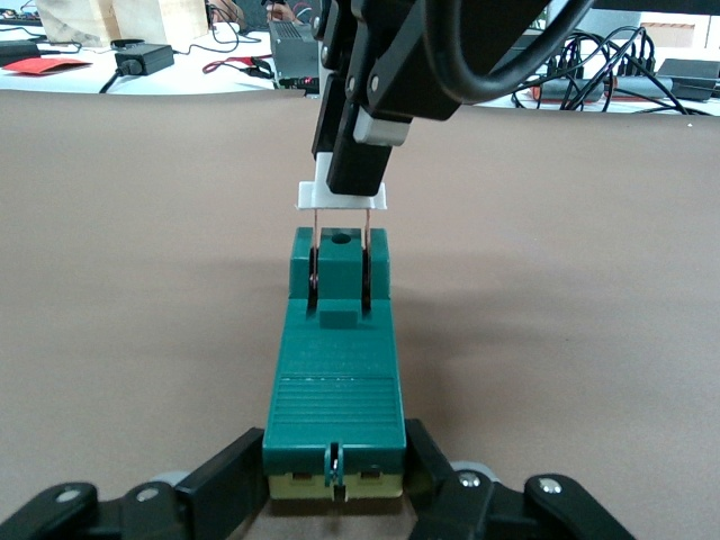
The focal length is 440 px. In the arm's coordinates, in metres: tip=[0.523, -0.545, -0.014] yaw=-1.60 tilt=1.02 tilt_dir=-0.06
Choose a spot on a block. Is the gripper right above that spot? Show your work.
Block: pixel (334, 371)
Going straight down, the gripper lands at: (336, 439)
Error right in the image ≈ -0.001 m
Error up in the image ≈ 0.004 m
Image right, in the arm's axes = (cos(yaw), sin(yaw)) = (cos(-1.60), sin(-1.60)) = (-0.029, -1.000)
Image up, in the arm's axes = (-sin(yaw), cos(yaw)) = (1.000, -0.029)
Move = error right × image right + error up × image up = -0.001 × (-0.029, -1.000) + 0.004 × (1.000, -0.029) = (0.004, 0.001) m
Target = tip + move = (0.523, -0.545) + (0.004, 0.001) = (0.527, -0.544) m
Distance to move = √(0.004² + 0.001²) = 0.004 m
Lined up (within 0.02 m)? 0.004 < 0.02, so yes
